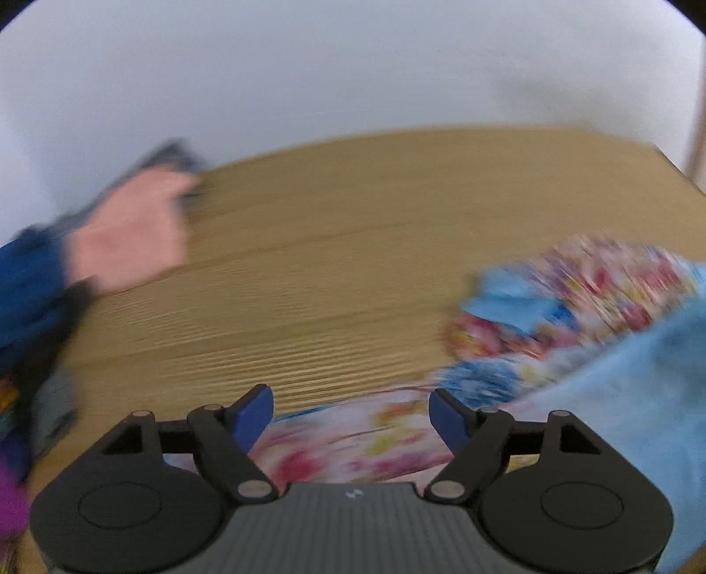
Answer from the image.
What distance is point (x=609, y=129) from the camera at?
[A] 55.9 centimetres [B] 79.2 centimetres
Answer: A
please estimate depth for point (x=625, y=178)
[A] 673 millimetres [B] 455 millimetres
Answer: B
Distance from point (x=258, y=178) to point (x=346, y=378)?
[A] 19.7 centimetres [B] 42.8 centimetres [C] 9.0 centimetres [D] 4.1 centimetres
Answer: B
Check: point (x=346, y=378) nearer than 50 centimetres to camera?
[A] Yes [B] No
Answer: A
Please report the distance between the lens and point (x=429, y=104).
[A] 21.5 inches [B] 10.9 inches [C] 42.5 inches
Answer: A
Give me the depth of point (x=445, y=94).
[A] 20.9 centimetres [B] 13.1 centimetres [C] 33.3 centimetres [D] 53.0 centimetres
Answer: D
